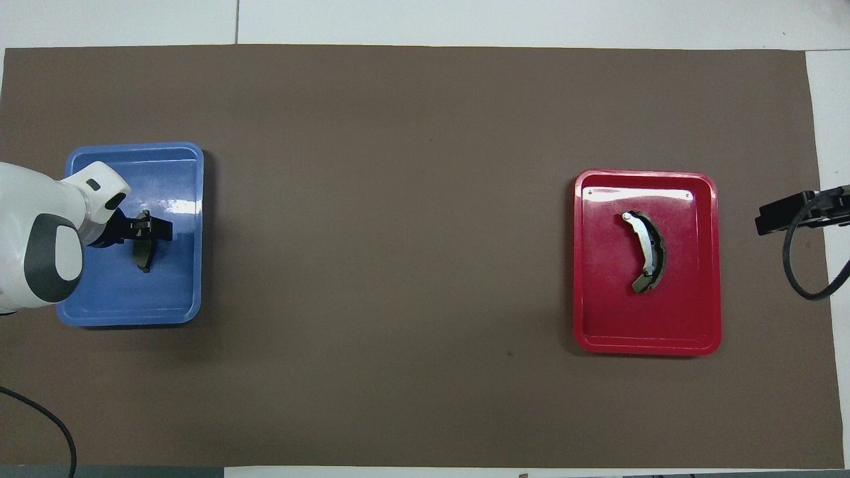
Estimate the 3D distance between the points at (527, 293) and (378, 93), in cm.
47.7
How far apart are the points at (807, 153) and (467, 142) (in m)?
0.656
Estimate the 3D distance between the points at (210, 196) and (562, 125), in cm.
68.5
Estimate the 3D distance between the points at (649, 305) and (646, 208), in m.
0.180
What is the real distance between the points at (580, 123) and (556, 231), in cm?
21.9
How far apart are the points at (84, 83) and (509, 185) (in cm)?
85.9
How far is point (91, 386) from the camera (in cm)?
82.3
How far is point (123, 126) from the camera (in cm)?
88.4
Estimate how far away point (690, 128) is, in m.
0.880
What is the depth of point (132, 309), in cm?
83.8
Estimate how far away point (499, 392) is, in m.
0.826
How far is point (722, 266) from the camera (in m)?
0.834
